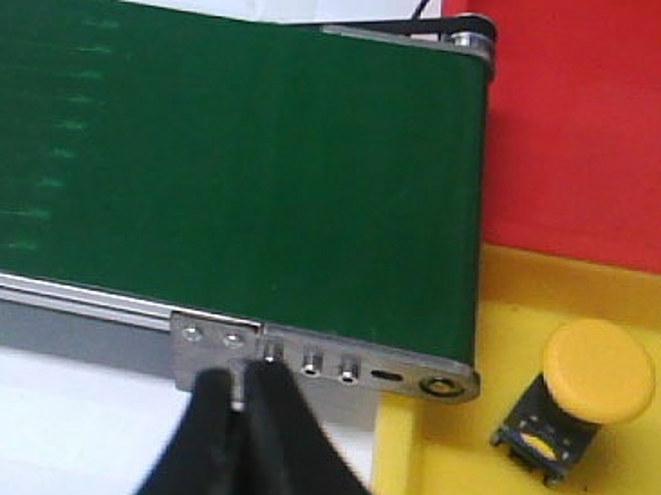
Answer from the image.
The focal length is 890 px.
<question>On a round trip from its current spot to the yellow button located at <598, 373> and back, does the gripper's return leg head left in the camera view?</question>
<answer>yes</answer>
<question>Turn this picture through a full turn: is the yellow button located at <598, 373> then on the left or right of it?</question>
<answer>right</answer>
